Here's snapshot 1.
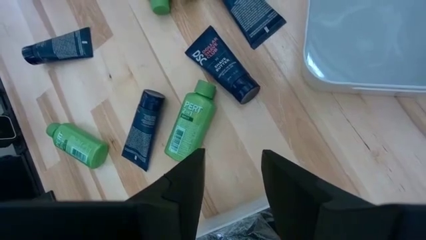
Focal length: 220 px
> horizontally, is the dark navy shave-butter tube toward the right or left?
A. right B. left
B
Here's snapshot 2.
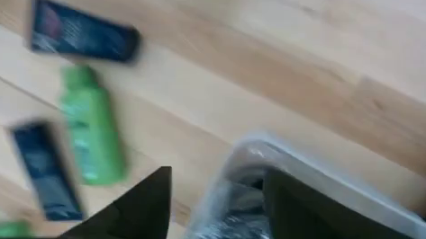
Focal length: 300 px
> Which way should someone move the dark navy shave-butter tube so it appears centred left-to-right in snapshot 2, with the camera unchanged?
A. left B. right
B
